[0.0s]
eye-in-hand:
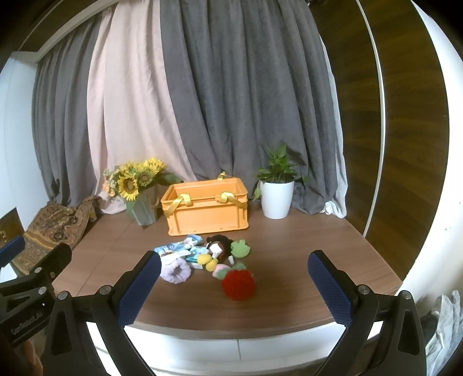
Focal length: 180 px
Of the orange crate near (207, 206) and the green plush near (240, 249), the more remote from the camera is the orange crate.
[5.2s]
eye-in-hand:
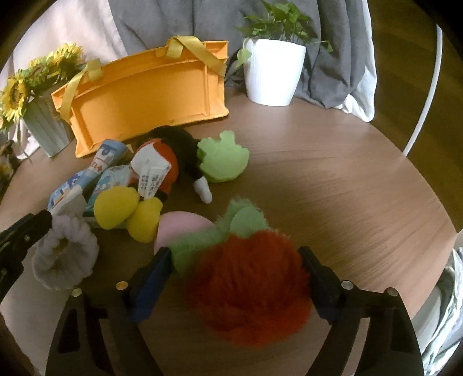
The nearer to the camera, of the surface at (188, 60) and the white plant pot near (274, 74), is the surface at (188, 60).
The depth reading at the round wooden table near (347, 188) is 0.20 m.
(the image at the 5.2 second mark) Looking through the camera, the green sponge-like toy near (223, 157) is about 0.18 m away.
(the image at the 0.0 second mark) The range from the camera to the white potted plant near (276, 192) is 0.63 m.
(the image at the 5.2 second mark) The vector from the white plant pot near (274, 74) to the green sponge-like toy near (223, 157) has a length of 0.25 m.
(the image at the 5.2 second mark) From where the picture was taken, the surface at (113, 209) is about 0.10 m away.
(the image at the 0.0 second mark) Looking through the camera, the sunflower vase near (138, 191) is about 0.56 m away.
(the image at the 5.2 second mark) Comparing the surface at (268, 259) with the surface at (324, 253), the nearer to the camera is the surface at (268, 259).
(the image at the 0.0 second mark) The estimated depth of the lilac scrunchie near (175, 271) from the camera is 0.41 m.
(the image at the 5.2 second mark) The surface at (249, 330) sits 0.07 m from the camera.
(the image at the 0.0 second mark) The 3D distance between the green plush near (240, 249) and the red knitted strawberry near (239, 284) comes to 0.14 m.
